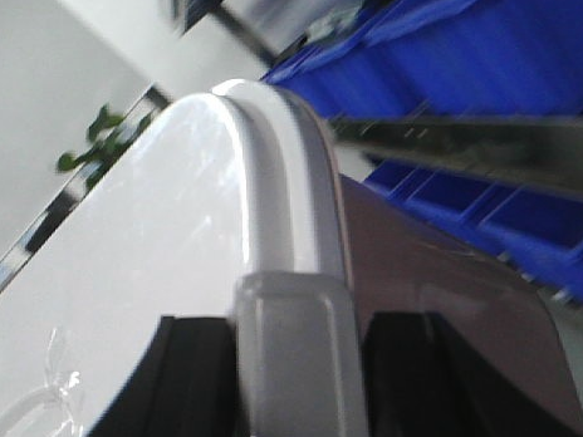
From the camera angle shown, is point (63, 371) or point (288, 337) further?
point (63, 371)

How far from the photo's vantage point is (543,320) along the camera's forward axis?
11.93 inches

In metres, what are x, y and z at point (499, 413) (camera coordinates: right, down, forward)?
(0.026, 0.025, 0.081)

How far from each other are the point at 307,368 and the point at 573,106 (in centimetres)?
61.1

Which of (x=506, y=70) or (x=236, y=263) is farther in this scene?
(x=506, y=70)

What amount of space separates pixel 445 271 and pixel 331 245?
0.096 metres

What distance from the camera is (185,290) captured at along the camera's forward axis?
0.456 ft

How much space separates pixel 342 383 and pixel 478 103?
0.735m

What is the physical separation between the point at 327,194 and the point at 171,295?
4.9 cm

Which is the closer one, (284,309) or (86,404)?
(284,309)

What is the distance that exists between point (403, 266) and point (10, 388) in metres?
0.153

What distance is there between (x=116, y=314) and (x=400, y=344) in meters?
0.103

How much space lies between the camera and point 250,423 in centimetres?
9.3

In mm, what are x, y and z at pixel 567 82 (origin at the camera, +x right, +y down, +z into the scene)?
(273, -135, 612)

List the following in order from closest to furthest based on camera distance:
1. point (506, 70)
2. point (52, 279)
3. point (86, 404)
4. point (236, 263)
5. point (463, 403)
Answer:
point (463, 403) → point (236, 263) → point (86, 404) → point (52, 279) → point (506, 70)

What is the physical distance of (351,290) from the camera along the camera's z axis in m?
0.106

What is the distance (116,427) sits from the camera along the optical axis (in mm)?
82

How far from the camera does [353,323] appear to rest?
10.2 cm

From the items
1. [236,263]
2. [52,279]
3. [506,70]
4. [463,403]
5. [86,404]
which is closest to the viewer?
[463,403]

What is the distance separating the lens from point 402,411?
0.281 feet

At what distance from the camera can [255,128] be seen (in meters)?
0.135

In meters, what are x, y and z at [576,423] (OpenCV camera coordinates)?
(0.112, 0.081, 0.250)

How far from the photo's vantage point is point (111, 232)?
7.83 inches
